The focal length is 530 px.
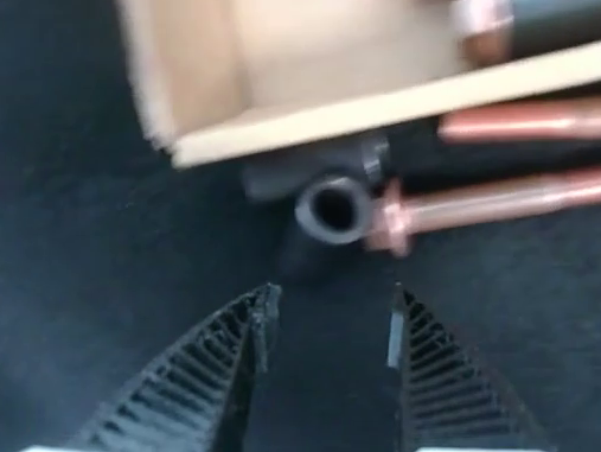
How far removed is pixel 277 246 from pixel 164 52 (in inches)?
2.64

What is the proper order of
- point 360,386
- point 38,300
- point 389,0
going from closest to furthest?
point 389,0, point 360,386, point 38,300

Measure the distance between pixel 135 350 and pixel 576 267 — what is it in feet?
0.48

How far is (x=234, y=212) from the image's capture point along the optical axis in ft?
0.56

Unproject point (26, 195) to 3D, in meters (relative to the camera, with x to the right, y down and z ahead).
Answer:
(-0.097, -0.011, 0.195)

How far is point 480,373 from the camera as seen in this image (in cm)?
10.0

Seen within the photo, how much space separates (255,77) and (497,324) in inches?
3.87

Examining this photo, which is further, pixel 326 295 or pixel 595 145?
pixel 326 295

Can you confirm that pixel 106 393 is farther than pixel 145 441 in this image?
Yes

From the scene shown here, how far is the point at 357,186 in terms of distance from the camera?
0.13 meters

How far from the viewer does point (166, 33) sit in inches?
4.92

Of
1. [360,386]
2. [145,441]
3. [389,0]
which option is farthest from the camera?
[360,386]

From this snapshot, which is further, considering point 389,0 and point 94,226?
point 94,226

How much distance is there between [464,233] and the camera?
0.480 feet

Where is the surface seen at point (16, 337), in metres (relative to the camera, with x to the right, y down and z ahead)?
(-0.111, 0.044, 0.214)

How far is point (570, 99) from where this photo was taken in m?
0.13

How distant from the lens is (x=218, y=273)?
17.6 centimetres

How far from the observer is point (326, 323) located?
0.17 meters

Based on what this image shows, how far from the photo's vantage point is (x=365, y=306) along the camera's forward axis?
16.2cm

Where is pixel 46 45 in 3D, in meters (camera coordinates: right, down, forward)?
(-0.082, -0.058, 0.177)

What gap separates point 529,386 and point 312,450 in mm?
74

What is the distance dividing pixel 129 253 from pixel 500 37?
0.13m
